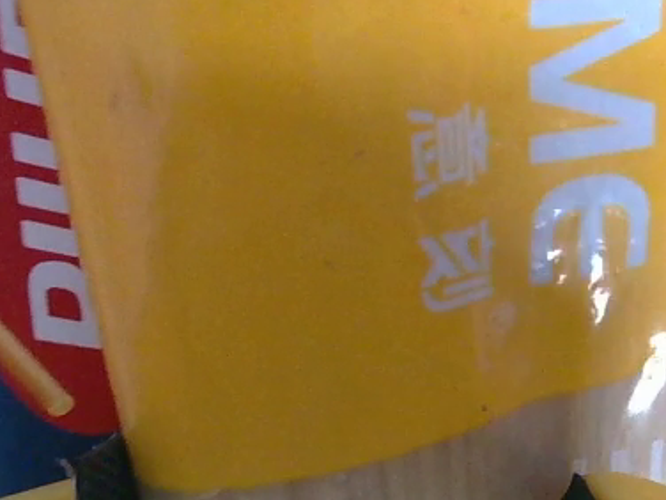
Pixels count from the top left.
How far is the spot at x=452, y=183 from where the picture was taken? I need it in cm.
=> 7.2 cm
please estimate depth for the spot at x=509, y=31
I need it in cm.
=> 6.9 cm
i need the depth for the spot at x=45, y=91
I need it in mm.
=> 70 mm
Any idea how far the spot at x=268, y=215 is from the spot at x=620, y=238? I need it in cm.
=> 4.3 cm
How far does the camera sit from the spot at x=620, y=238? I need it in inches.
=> 3.2 in
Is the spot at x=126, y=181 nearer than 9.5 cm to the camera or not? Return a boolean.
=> true
